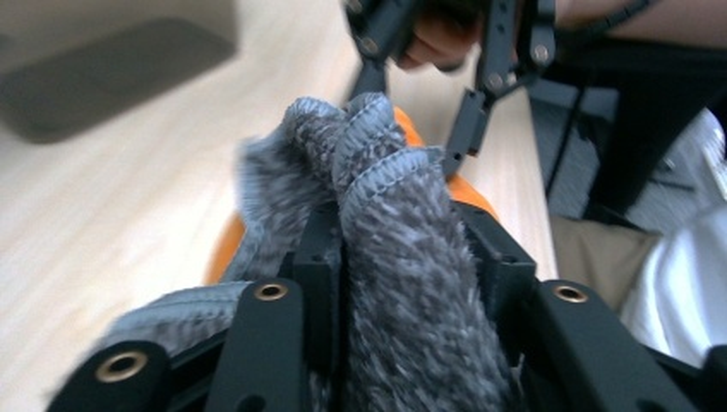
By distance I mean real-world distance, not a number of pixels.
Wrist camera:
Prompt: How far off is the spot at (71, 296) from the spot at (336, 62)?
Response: About 0.283m apart.

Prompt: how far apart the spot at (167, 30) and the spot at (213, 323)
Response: I get 0.406m.

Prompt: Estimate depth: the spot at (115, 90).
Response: Somewhere near 0.314m.

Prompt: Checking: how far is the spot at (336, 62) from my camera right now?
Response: Maybe 0.364m.

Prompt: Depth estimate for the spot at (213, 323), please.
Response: It's roughly 0.080m from the lens.

